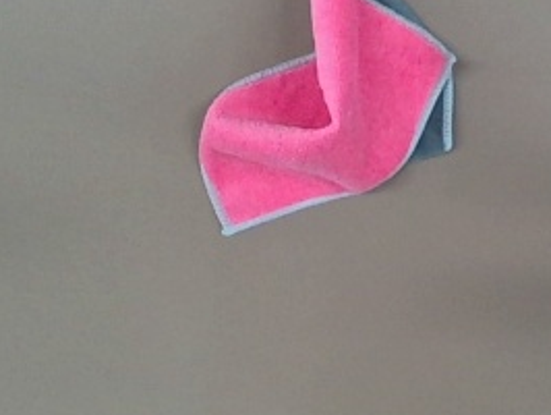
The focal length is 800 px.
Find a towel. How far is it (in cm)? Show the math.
Pixel: (313, 131)
Endpoints: (199, 145), (427, 31)
Span in the image = √((427 − 199)² + (145 − 31)²) = 255 px
Actual span ≈ 17.5 cm
Depth = focal length × actual span / span in the image = 800 × 17.5 / 255 = 54.9 cm
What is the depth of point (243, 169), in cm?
56.3
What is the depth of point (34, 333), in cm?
59.4
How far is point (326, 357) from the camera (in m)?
0.604
